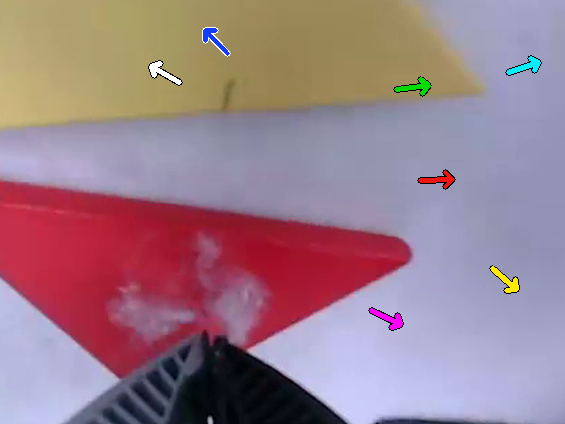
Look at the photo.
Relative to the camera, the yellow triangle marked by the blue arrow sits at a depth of 4.1 inches.
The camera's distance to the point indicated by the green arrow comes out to 4.5 inches.
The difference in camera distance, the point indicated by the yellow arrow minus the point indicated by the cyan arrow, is 1.1 inches.
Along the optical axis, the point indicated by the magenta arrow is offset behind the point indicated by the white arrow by 1.6 inches.
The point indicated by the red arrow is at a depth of 5.0 inches.
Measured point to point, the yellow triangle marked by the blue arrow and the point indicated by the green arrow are 1.6 inches apart.
